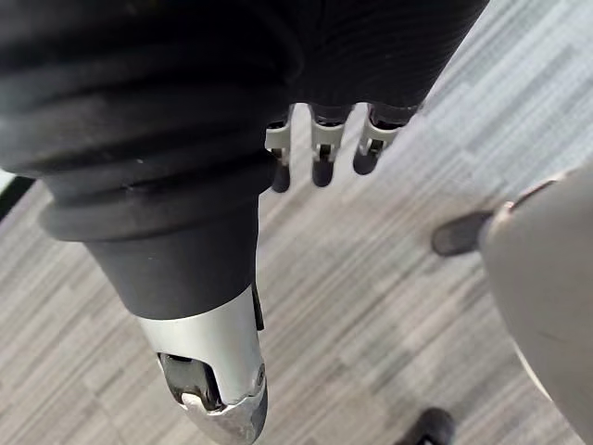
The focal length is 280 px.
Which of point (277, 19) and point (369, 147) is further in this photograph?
point (369, 147)

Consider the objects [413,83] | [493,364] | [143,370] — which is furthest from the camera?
[143,370]

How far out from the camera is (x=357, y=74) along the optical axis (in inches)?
2.75

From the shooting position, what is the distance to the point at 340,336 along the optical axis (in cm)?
53.9

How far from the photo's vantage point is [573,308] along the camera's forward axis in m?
0.155

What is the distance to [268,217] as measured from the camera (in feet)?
2.016

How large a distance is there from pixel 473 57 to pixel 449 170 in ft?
0.802

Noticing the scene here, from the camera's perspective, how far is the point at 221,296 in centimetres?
7.9

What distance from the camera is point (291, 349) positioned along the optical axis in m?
0.557

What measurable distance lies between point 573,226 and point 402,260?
374 millimetres

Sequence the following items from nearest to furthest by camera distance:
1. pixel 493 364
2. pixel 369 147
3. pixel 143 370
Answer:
pixel 369 147
pixel 493 364
pixel 143 370

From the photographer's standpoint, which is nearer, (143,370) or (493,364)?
(493,364)

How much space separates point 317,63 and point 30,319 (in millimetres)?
1008

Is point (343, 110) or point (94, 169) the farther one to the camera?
point (343, 110)

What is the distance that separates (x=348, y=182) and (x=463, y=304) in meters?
0.311

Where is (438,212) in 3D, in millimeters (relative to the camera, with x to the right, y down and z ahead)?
(286, -41, 533)

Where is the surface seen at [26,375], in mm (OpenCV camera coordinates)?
(-683, 369, 712)

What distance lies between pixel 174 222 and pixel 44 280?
3.092ft

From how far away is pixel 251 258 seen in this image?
3.28 inches

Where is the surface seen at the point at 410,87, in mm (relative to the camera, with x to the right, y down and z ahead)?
(35, -42, 80)

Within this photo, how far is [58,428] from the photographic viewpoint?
660 mm

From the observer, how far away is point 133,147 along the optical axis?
0.175ft

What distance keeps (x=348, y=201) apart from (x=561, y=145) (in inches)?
15.40
